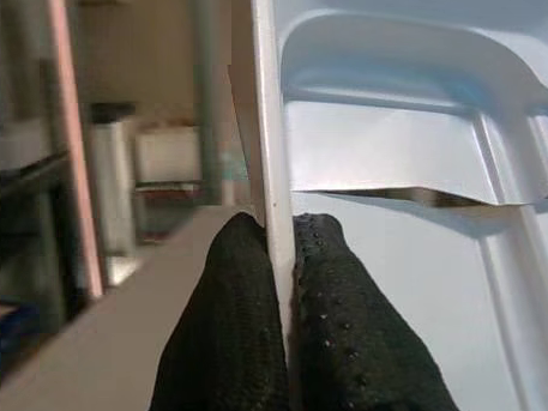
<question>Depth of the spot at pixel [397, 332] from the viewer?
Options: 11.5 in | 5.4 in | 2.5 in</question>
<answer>2.5 in</answer>
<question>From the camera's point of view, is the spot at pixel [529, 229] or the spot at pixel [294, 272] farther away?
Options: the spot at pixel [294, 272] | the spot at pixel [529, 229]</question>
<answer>the spot at pixel [529, 229]</answer>
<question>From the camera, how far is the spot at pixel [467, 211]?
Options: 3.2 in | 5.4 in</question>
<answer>5.4 in</answer>
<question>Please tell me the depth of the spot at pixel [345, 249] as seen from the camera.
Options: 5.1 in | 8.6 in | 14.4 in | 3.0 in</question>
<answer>3.0 in</answer>
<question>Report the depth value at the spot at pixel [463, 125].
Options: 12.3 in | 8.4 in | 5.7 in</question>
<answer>5.7 in</answer>
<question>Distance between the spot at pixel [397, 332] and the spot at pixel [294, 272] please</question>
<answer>0.7 in</answer>
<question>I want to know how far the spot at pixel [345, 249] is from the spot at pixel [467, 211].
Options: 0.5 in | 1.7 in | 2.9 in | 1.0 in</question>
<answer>2.9 in</answer>
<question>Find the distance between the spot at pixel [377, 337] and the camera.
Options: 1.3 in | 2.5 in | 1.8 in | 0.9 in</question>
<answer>2.5 in</answer>
